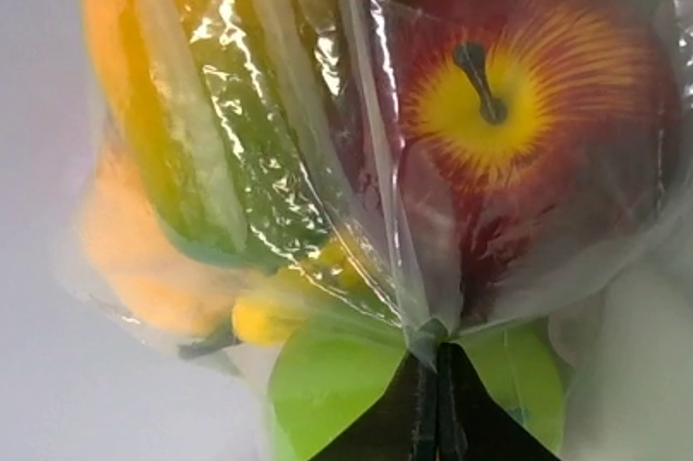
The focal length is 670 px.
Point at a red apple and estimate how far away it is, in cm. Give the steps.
Position in the image: (529, 108)
Opposite edges: (360, 196), (651, 27)
Span in the image = √((651 - 360)² + (196 - 27)²) = 337 px
Actual span ≈ 7.1 cm
Depth = focal length · actual span / span in the image = 670 · 7.1 / 337 = 14.1 cm
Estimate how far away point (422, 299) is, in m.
0.15
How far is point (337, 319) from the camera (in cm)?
16.8
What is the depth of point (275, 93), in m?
0.14
